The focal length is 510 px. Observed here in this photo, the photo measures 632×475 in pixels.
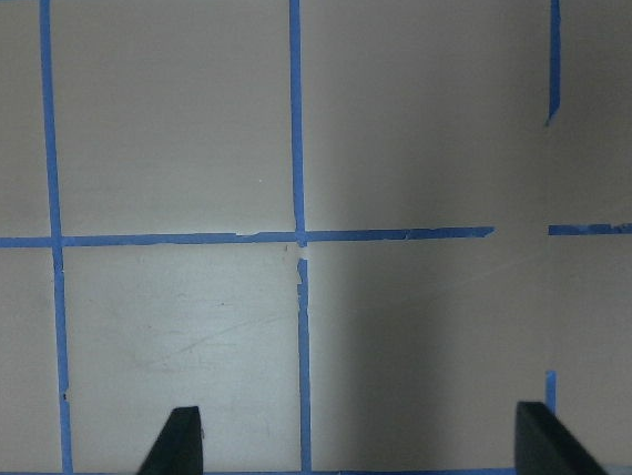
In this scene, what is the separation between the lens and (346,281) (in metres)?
0.500

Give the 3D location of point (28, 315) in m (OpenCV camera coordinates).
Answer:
(-0.286, 0.078, 0.511)

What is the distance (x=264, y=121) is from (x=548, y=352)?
0.353 m

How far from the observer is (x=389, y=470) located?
1.682 feet

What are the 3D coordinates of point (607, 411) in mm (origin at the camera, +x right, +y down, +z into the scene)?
(284, 169, 503)

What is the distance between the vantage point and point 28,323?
0.511 meters

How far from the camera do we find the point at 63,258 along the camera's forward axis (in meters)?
0.506

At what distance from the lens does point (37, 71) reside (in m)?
0.492

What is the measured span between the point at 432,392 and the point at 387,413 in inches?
1.94

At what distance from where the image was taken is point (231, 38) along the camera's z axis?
19.11 inches

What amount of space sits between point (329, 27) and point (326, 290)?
25.0 cm

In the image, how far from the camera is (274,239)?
1.637ft

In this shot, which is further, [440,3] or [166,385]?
[166,385]

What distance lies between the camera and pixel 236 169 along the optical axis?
495 millimetres

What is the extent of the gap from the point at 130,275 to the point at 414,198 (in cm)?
28.7

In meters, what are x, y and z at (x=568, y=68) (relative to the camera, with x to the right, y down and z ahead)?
(0.236, -0.159, 0.480)

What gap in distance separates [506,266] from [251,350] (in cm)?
26.0

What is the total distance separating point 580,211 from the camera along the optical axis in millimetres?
489

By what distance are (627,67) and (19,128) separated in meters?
0.582
